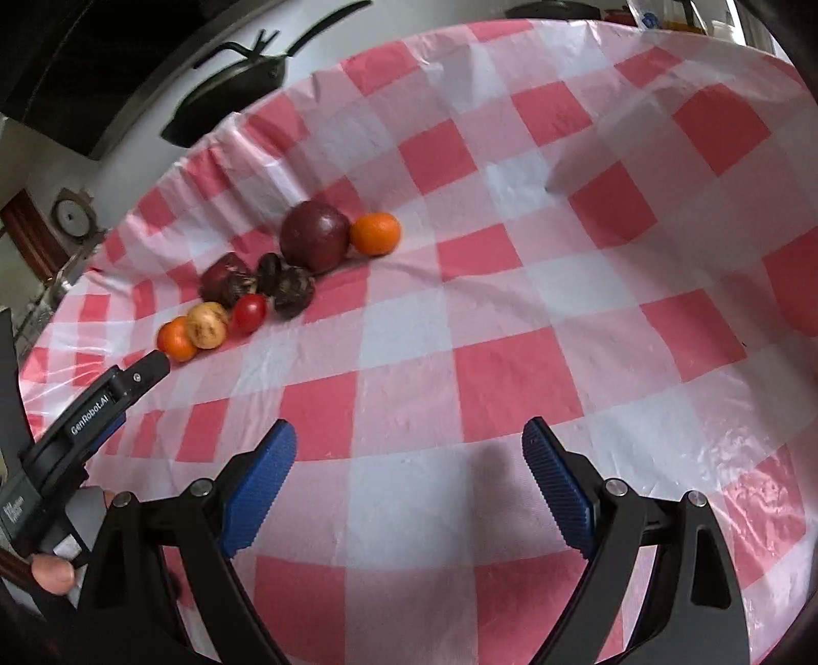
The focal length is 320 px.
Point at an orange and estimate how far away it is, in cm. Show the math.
Pixel: (376, 234)
Edges: (349, 234), (401, 234)
Apparent size = 401 - 349 = 52 px
Real size ~ 4.1 cm
Depth = focal length * real size / apparent size = 320 * 4.1 / 52 = 25.2 cm
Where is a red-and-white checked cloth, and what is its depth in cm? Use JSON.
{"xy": [603, 199], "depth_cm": 17.8}
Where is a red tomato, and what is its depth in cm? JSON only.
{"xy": [251, 308], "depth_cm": 24.0}
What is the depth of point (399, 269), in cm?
23.4
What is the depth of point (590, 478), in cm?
7.1
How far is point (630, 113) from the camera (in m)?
0.137
